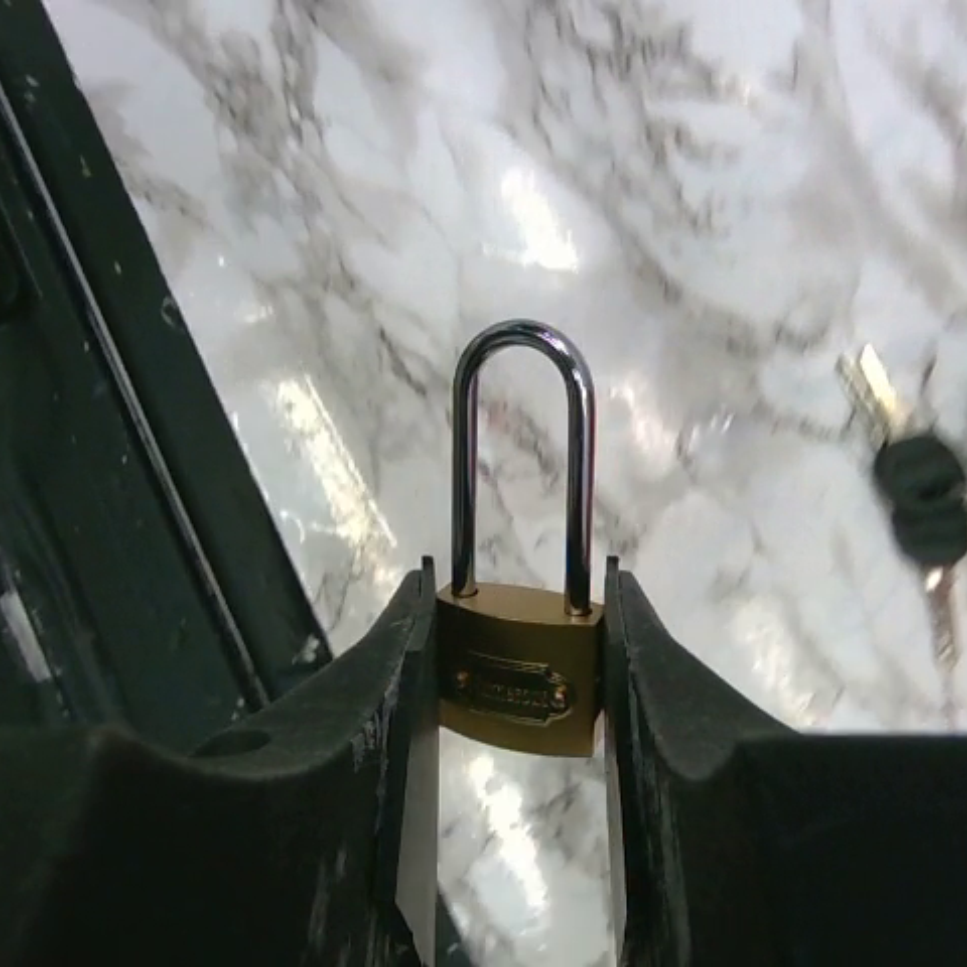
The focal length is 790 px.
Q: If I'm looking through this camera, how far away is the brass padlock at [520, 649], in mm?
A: 129 mm or so.
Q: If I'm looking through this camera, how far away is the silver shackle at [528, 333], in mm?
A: 120 mm or so.
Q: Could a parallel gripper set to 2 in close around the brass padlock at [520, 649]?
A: yes
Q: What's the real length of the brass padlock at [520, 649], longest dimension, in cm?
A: It's about 7.1 cm long.
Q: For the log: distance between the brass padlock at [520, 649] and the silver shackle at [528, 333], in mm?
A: Around 50 mm, point to point.
